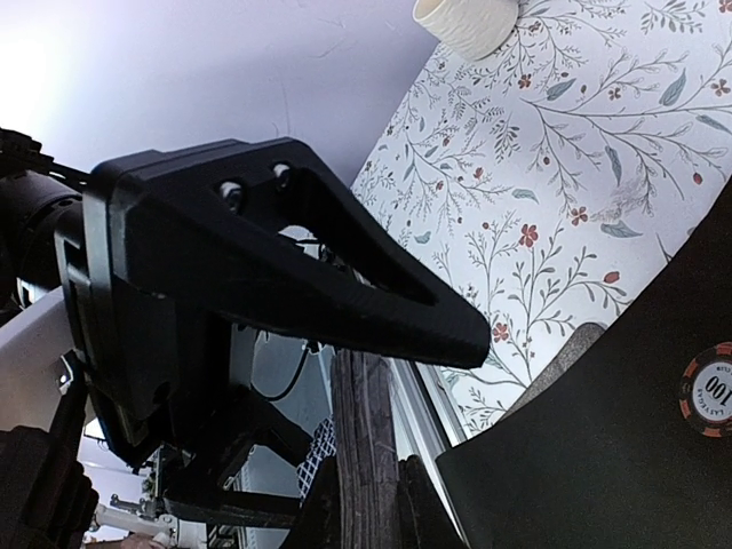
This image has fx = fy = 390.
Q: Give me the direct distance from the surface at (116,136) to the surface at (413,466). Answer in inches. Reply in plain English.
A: It's about 26.4 inches.
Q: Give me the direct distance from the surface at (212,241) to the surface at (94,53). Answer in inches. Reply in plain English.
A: It's about 24.8 inches.
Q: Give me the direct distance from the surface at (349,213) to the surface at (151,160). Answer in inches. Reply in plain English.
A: It's about 1.9 inches.
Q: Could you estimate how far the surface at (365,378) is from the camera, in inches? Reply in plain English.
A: Estimated at 3.8 inches.
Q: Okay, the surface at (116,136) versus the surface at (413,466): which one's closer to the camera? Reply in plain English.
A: The surface at (413,466) is the nearer one.
